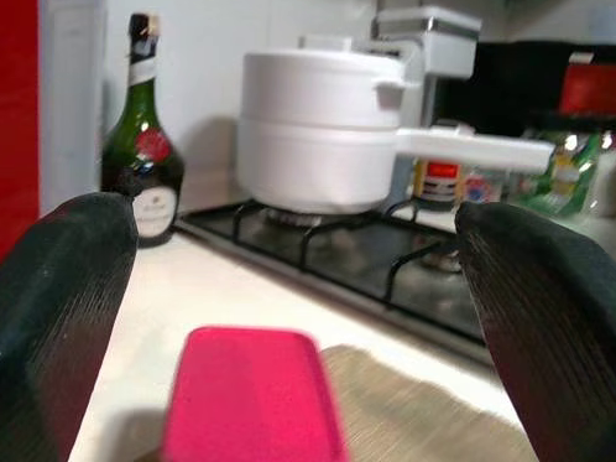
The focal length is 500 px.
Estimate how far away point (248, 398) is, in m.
0.200
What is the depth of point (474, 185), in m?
0.754
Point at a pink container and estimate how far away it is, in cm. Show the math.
Pixel: (250, 400)
Endpoints: (172, 394), (330, 394)
Size in pixels = 330 − 172 = 158 px
Actual size ≈ 6.4 cm
Depth = focal length × actual size / size in pixels = 500 × 6.4 / 158 = 20.3 cm
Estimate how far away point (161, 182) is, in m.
0.525
